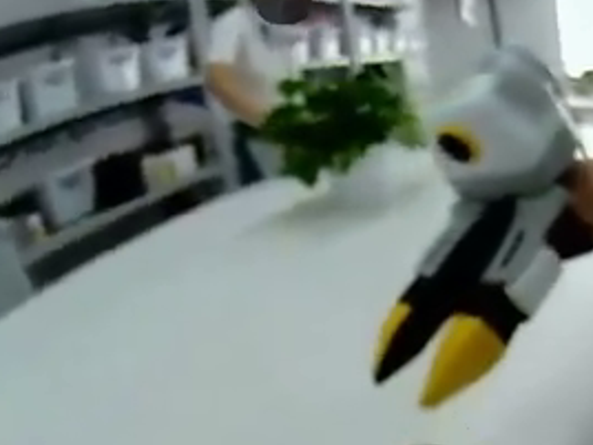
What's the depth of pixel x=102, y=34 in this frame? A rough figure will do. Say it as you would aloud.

Two hundred fifty-four centimetres.

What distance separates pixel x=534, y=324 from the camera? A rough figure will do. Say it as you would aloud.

Forty-four centimetres.

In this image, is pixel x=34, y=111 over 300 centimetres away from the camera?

No.

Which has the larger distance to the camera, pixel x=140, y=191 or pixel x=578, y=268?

Pixel x=140, y=191.

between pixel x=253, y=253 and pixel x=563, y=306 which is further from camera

Pixel x=253, y=253.

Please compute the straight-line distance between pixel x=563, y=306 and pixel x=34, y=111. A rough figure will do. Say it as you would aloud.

Two hundred eighteen centimetres.

